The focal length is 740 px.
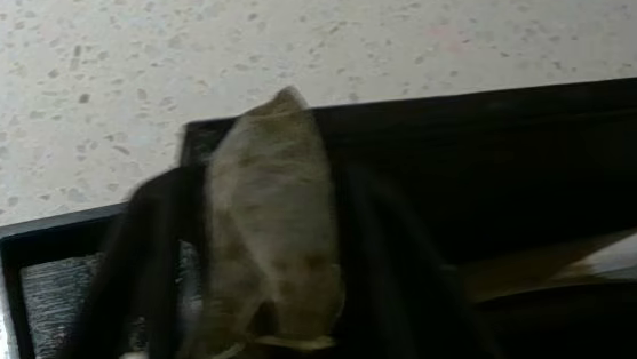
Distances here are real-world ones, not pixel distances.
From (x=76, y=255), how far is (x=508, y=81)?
156mm

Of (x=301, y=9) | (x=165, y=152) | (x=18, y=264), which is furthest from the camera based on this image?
(x=301, y=9)

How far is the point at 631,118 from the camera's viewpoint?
149 millimetres

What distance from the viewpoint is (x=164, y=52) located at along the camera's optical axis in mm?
235

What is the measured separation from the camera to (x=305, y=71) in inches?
9.58

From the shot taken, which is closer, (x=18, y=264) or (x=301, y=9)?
(x=18, y=264)

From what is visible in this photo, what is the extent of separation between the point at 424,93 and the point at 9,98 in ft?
0.437

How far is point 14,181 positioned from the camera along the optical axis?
205 mm

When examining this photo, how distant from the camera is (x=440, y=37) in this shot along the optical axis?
26.3 centimetres

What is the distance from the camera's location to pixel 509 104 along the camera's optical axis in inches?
5.60

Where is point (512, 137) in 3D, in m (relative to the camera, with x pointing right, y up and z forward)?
(0.035, 0.008, 0.144)

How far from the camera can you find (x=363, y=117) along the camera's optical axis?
0.444 feet

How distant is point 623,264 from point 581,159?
28mm

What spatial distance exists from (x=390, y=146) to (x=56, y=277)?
0.334 feet

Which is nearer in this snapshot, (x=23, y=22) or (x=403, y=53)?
(x=23, y=22)

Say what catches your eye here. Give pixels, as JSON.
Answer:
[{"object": "tea bag", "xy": [271, 238]}]

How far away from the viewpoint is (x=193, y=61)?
236mm

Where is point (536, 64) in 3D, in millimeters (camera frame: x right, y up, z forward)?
(73, 39, 269)
